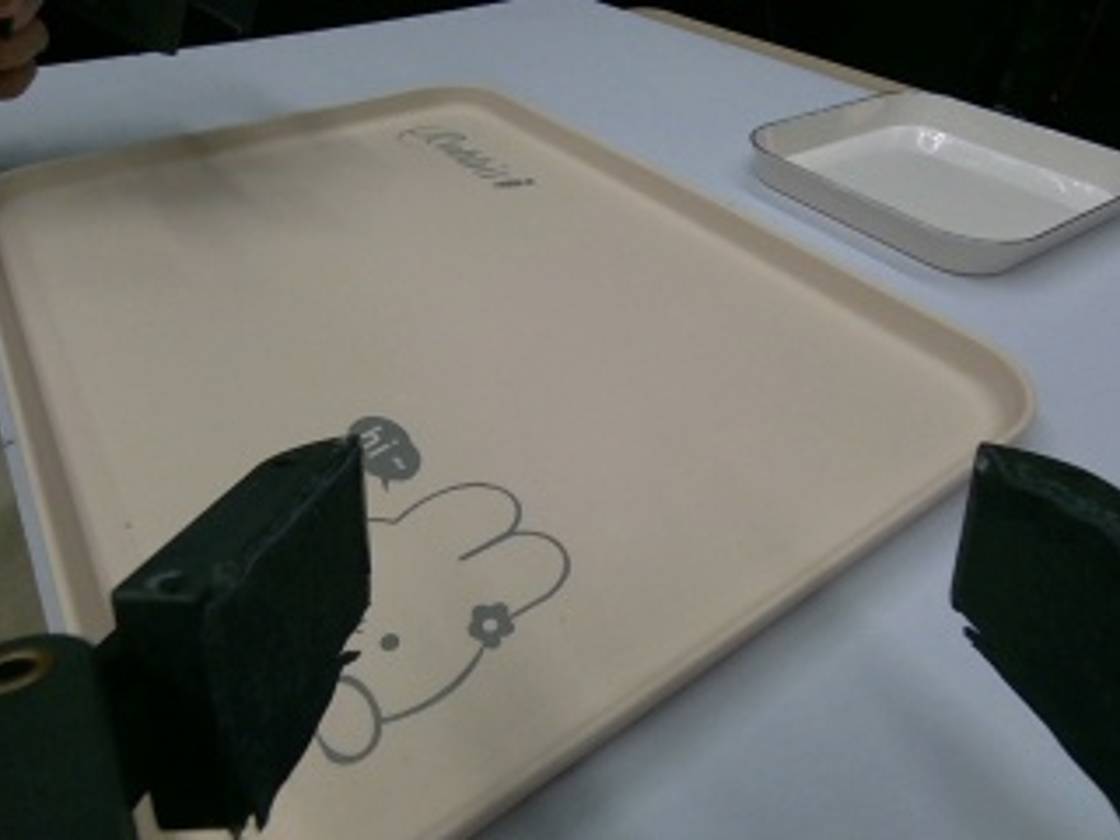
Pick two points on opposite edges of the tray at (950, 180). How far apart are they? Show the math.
Physical size ≈ 15.7 cm
Opposite edges: (768, 126), (1087, 228)
Apparent size = sqrt((1087 - 768)^2 + (228 - 126)^2) = 335 px
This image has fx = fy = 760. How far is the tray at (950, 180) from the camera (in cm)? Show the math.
Distance from the camera = focal length * physical size / apparent size = 760 * 15.7 / 335 = 35.6 cm
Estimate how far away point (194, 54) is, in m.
0.550
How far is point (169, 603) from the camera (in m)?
0.062
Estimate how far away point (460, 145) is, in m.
0.410
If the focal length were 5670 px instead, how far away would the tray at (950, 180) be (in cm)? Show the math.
Distance from the camera = focal length * physical size / apparent size = 5670 * 15.7 / 335 = 265.7 cm
